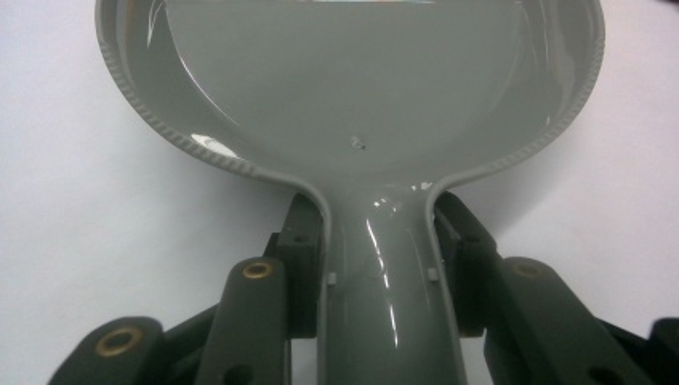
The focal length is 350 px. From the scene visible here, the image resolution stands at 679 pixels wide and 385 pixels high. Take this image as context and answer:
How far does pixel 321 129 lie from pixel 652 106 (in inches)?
6.26

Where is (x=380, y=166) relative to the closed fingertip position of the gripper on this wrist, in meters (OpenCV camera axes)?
(0.006, -0.018, 0.022)

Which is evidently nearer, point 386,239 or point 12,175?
point 386,239

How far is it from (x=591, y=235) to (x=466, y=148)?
2.45 inches

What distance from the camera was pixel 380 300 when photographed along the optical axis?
80 mm

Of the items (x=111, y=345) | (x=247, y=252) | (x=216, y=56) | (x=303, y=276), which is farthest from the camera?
(x=216, y=56)

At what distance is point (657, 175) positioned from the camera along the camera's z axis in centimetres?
15.0

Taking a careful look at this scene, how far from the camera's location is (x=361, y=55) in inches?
6.76

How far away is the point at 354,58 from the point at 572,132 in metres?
0.108

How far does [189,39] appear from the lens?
16.6 centimetres

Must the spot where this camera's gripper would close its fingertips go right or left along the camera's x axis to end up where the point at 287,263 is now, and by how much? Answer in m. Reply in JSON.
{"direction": "left", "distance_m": 0.021}

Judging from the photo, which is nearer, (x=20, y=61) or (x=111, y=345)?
(x=111, y=345)

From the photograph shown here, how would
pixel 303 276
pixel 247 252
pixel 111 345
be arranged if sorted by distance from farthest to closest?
1. pixel 247 252
2. pixel 303 276
3. pixel 111 345

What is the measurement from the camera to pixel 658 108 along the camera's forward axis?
6.47 inches

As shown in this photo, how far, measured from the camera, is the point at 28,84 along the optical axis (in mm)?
171

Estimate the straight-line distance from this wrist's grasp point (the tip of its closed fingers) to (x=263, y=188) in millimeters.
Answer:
51

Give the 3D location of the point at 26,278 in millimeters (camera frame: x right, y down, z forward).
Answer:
(-120, 33, 132)

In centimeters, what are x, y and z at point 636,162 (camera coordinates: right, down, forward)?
(13.1, -1.3, 15.3)

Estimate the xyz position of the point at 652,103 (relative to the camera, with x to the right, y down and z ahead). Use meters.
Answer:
(0.150, -0.043, 0.166)

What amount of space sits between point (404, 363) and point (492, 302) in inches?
0.88

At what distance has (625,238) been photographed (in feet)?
0.455

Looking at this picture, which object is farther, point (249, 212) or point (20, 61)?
point (20, 61)

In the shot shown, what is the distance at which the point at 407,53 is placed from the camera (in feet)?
0.569

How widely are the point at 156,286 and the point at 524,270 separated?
125 mm

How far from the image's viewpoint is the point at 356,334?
3.05 inches

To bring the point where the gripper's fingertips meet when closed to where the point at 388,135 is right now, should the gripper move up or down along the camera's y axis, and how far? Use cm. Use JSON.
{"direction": "up", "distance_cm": 3.2}

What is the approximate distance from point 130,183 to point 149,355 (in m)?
0.114
